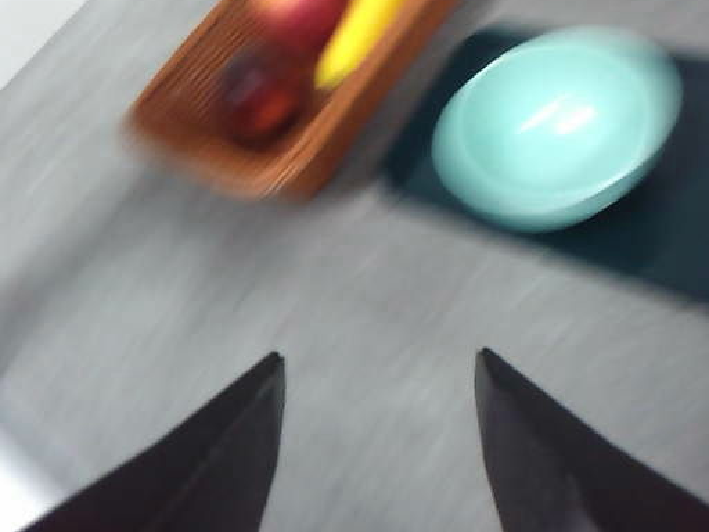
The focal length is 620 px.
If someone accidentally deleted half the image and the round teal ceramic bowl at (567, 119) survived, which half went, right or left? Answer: left
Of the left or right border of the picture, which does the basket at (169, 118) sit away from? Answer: right
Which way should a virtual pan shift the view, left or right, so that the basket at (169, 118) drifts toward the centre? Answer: left
